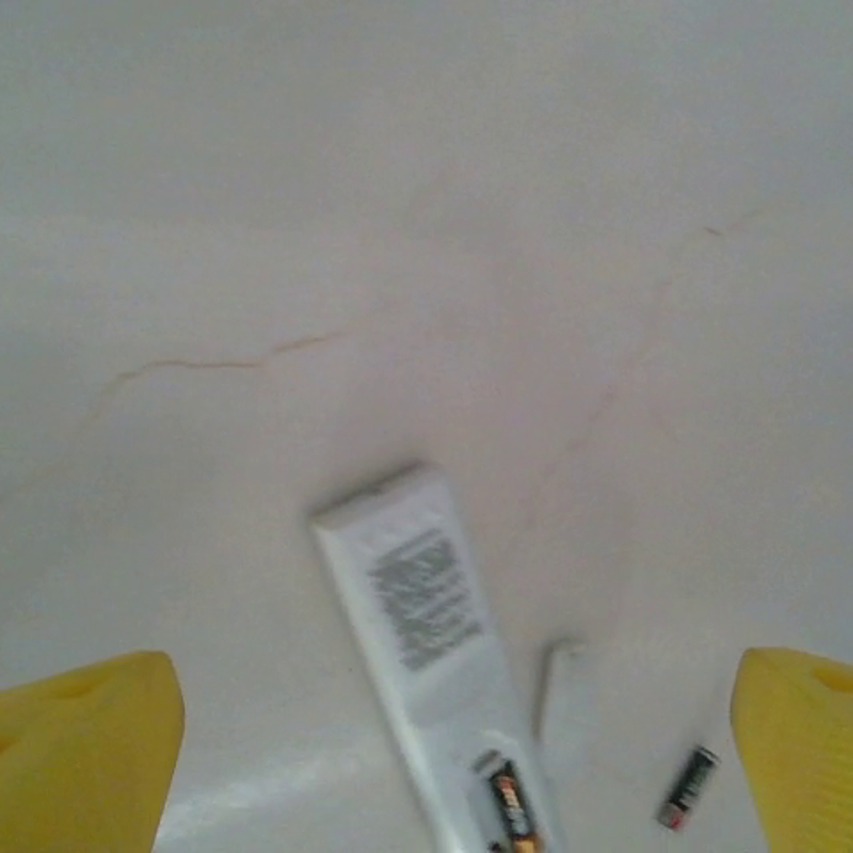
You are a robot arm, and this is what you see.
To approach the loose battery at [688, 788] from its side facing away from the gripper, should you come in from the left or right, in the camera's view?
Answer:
Right.
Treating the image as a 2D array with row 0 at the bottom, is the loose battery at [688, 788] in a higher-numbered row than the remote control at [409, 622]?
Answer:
No.
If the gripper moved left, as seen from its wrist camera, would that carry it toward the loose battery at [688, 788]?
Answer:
No.
